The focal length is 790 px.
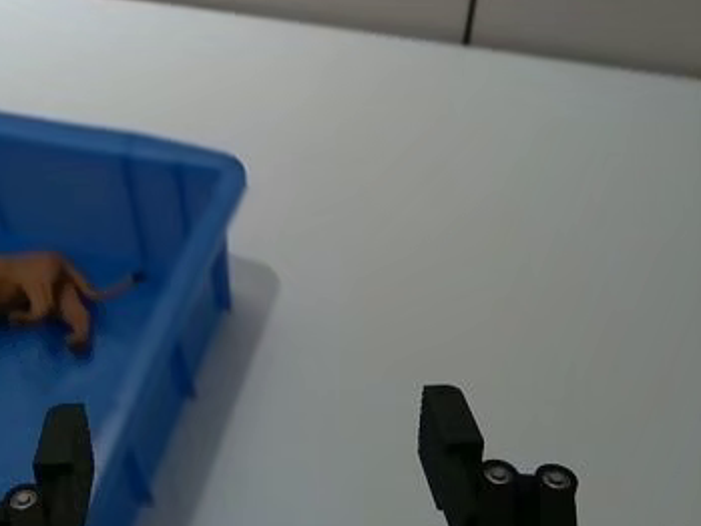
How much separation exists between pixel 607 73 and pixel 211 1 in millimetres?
259

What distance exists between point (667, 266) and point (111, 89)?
0.316m

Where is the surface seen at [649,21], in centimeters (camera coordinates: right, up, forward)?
(17.1, 14.1, 47.9)

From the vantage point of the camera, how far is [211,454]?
12.12 inches

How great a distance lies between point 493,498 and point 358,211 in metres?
0.260

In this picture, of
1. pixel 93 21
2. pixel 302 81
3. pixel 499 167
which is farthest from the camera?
pixel 93 21

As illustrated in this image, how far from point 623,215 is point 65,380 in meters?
0.278

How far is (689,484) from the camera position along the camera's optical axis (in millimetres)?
317

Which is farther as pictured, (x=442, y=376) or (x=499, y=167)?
(x=499, y=167)

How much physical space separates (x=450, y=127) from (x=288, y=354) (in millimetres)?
178

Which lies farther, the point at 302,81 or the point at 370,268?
the point at 302,81

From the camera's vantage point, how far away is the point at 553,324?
14.33 inches

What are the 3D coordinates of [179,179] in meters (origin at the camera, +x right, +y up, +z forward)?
(-0.070, 0.034, 0.319)

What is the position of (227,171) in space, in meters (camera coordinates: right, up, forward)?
(-0.049, 0.036, 0.311)

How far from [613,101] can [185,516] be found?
1.097ft

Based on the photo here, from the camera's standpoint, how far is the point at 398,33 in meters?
0.521

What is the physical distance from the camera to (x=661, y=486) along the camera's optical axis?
12.44 inches

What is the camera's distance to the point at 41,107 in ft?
1.473

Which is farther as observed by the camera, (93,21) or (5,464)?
(93,21)

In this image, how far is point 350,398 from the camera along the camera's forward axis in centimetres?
33.1

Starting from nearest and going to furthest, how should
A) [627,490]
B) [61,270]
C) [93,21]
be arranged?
[627,490]
[61,270]
[93,21]

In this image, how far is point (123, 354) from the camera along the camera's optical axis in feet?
1.093

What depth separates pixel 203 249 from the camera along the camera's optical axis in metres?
0.287
